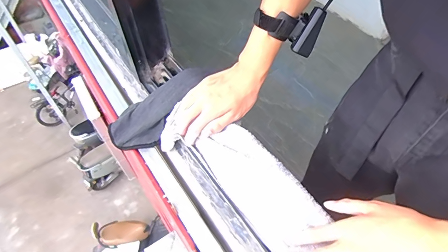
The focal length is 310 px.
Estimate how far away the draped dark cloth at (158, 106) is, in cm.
56.6
